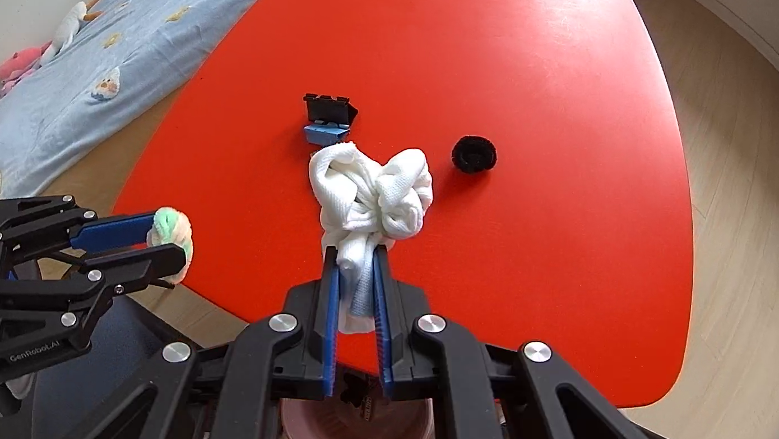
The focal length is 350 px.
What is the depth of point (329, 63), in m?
0.333
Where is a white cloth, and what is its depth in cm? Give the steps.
Pixel: (372, 205)
Endpoints: (321, 243), (422, 225)
Apparent size = sqrt((422 - 321)**2 + (243 - 225)**2) = 103 px
Actual size ~ 3.5 cm
Depth = focal length * actual size / apparent size = 350 * 3.5 / 103 = 11.9 cm
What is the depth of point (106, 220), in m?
0.152
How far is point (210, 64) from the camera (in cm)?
39.8
